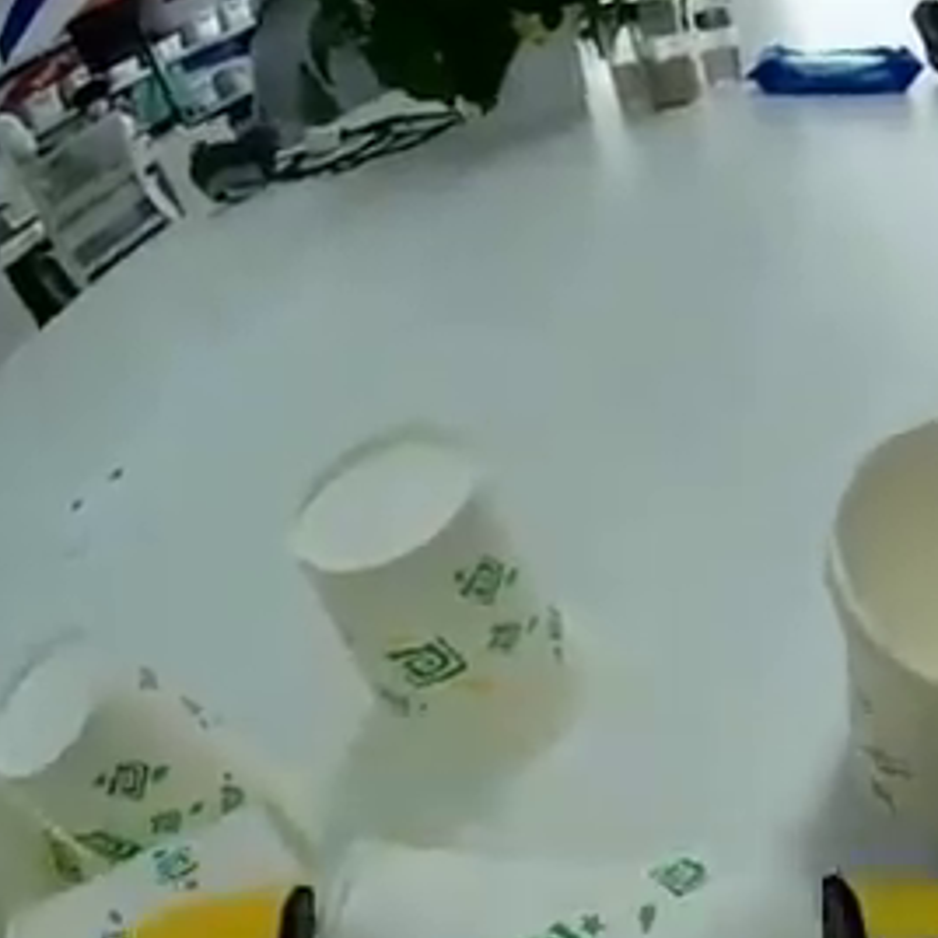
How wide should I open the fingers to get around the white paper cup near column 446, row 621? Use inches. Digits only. 2.1
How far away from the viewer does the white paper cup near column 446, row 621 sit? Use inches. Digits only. 7.2
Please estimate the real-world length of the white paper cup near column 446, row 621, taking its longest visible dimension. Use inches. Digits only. 3.4
